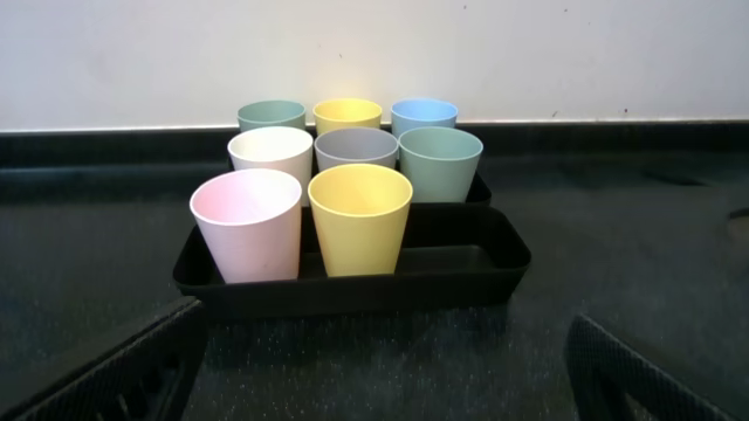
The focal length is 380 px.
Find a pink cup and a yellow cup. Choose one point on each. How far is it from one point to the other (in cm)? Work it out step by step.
Pink cup: pixel (246, 208), depth ≈ 30.1 cm
Yellow cup: pixel (359, 192), depth ≈ 31.2 cm
Difference across the image ≈ 9.1 cm
Depth difference = 31.2 - 30.1 = 1.1 cm
Straight-line distance = √(difference across the image² + depth difference²) = √(9.1² + 1.1²) = 9.2 cm
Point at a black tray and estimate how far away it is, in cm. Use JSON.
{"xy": [464, 261], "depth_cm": 34.6}
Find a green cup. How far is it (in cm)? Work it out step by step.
Position in the image: (440, 164)
Edges: (400, 164), (476, 164)
Size in pixels = 476 - 400 = 76 px
True size ≈ 6.9 cm
Depth = focal length · true size / size in pixels = 380 · 6.9 / 76 = 34.5 cm
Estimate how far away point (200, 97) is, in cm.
47.1
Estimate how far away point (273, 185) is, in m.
0.299
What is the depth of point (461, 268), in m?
0.339
